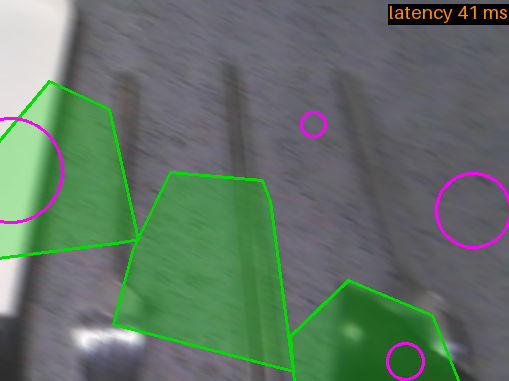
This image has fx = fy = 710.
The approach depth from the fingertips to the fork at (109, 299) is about 0.155m.
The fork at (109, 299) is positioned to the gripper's left.
